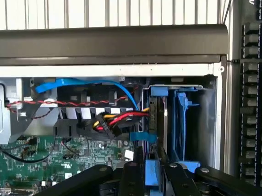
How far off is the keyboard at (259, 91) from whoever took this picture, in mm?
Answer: around 283 mm
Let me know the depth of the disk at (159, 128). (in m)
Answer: around 0.184 m
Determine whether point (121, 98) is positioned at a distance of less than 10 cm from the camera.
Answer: no
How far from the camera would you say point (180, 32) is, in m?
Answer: around 0.161 m
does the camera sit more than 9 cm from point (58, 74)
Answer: yes
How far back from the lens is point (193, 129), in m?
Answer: around 0.214 m
